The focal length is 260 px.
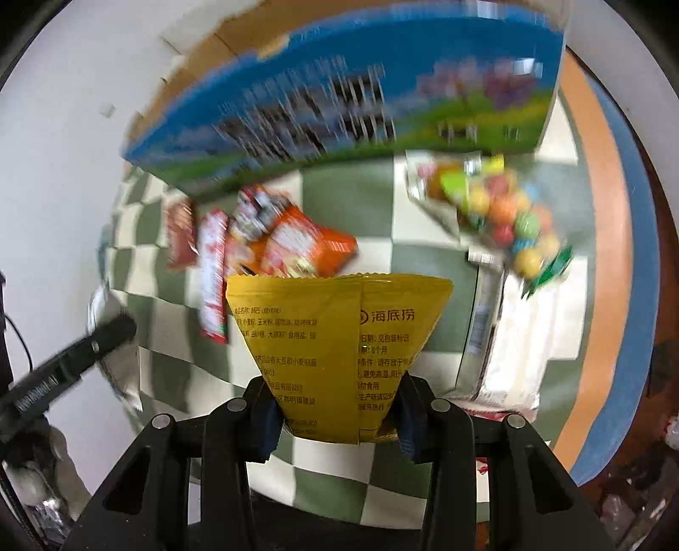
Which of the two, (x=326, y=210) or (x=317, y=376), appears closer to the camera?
(x=317, y=376)

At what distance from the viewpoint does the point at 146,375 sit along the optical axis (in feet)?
1.040

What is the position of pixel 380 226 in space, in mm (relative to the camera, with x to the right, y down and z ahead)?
(32, -45, 193)

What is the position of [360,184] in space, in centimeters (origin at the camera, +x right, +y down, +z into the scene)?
(1.8, -8.3, 20.1)

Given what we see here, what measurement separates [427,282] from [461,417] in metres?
0.043

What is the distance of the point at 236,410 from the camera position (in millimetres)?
70

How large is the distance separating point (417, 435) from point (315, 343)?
1.63 inches

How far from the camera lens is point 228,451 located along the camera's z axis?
0.053 meters

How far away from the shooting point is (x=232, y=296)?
0.261ft

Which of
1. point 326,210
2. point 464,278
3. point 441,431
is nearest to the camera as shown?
point 441,431

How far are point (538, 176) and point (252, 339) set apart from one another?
0.224 meters

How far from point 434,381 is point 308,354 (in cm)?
13.2

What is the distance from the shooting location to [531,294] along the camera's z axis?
5.84 inches

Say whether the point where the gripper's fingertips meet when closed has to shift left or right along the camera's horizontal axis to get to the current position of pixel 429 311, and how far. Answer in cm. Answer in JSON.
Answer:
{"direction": "right", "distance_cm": 2.5}

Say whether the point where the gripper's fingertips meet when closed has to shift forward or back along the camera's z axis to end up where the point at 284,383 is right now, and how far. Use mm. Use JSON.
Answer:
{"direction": "back", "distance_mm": 50}

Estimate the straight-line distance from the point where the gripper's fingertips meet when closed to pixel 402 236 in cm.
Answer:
10.4

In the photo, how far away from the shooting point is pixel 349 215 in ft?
0.668

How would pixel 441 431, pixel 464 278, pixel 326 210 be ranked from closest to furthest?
pixel 441 431, pixel 464 278, pixel 326 210

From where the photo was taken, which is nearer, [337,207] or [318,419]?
[318,419]

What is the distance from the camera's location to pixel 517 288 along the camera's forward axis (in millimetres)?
150

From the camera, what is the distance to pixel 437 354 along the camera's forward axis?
0.172 metres

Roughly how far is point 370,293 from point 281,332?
28 millimetres

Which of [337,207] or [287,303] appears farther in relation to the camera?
[337,207]

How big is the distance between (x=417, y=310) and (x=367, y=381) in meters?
0.027

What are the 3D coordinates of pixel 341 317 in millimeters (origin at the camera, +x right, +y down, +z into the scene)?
(1, 9, 74)

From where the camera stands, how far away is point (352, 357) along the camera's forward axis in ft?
0.246

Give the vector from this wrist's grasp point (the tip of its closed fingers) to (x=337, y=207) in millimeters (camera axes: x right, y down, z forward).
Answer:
(-1, -101, 79)
